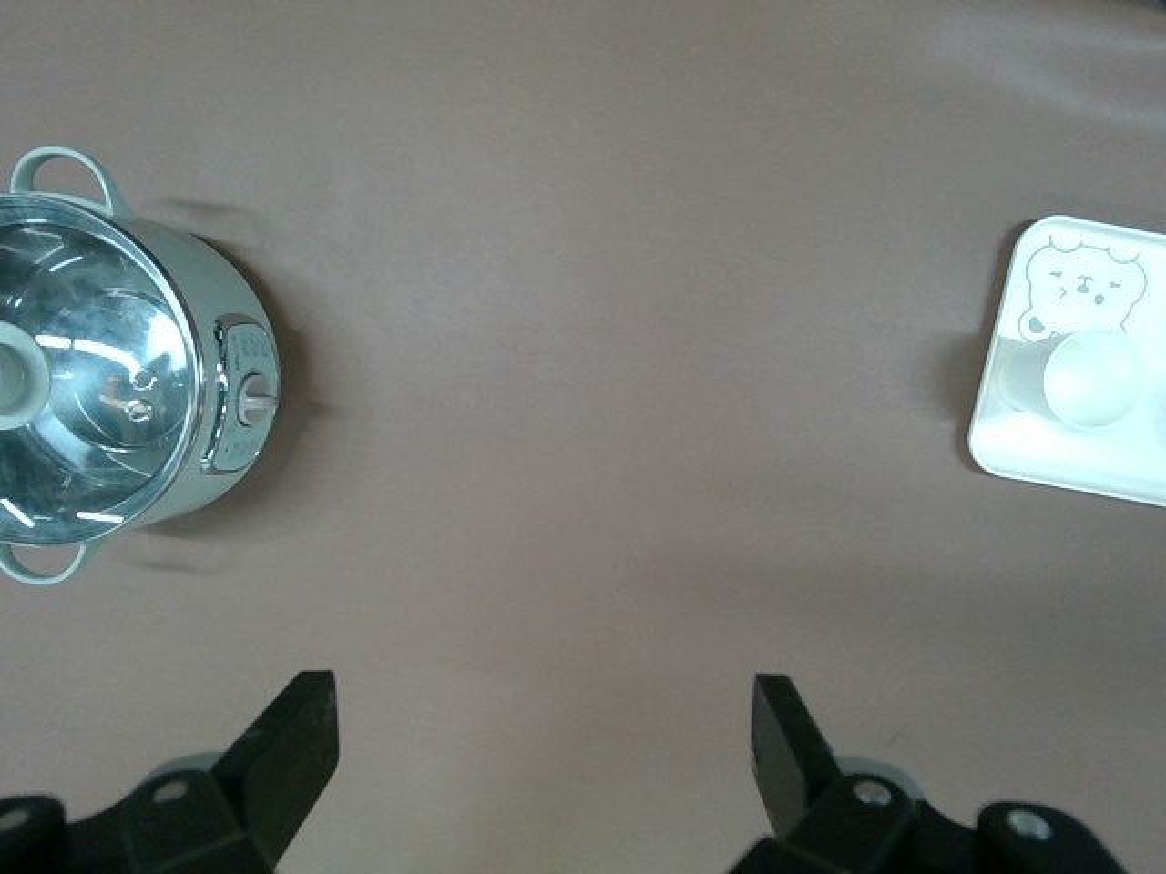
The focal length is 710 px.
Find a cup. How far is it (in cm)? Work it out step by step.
Pixel: (1090, 379)
Endpoints: (1072, 334), (1072, 426)
Span in pixels = 426 - 334 = 92 px
Actual span ≈ 7.2 cm
Depth = focal length × actual span / span in pixels = 710 × 7.2 / 92 = 55.6 cm
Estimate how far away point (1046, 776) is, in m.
0.64
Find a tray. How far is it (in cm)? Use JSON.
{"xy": [1039, 437], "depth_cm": 60.0}
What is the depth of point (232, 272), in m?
0.56
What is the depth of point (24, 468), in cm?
52.6
